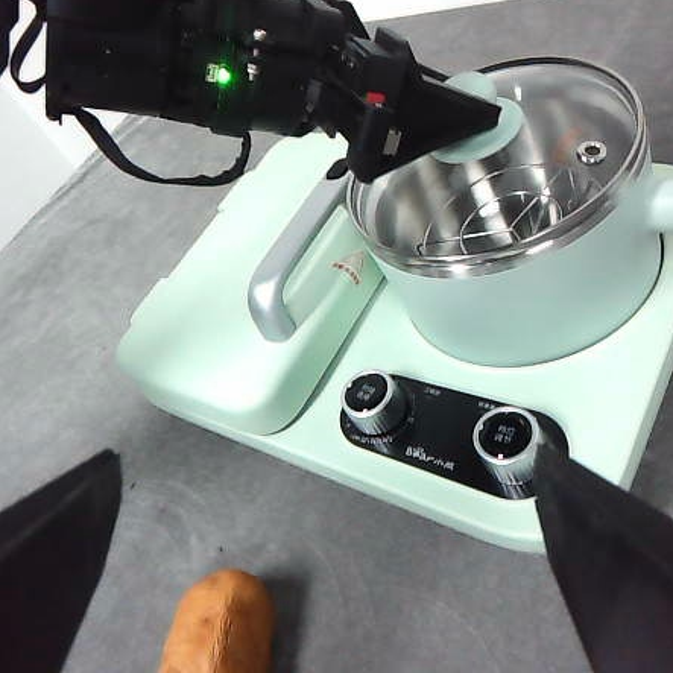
With the lid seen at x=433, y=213 as the reference, the orange-brown potato lies to the left in the picture.
Along the image's vertical axis, the orange-brown potato is displaced from the lid in this direction: down.
